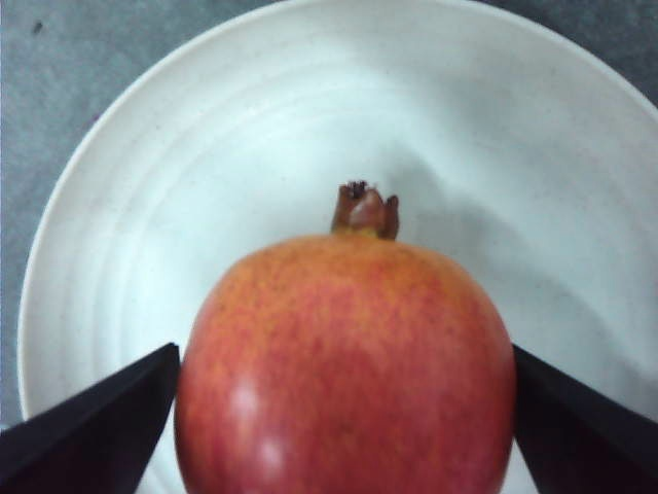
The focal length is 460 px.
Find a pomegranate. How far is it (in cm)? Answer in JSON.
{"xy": [345, 360], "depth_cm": 7.9}
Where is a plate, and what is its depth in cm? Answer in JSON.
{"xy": [206, 153], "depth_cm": 14.6}
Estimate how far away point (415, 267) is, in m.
0.09
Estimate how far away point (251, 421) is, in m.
0.08
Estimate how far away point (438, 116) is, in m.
0.14
